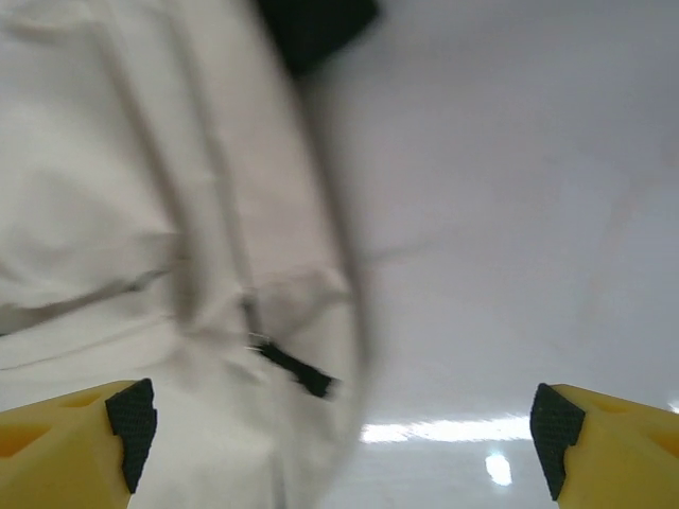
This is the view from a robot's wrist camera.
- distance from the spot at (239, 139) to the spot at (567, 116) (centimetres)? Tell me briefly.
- The real-world distance between the spot at (239, 139) and the spot at (567, 116) is approximately 15 cm.
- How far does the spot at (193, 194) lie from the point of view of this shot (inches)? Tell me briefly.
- Along the camera's viewing axis, the spot at (193, 194) is 8 in out.
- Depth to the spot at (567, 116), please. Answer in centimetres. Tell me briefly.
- The depth of the spot at (567, 116) is 18 cm.
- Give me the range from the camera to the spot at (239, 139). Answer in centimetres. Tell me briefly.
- The camera sees the spot at (239, 139) at a depth of 20 cm.
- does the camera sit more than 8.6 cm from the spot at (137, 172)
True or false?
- true
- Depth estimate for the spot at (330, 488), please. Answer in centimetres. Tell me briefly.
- The camera sees the spot at (330, 488) at a depth of 25 cm.
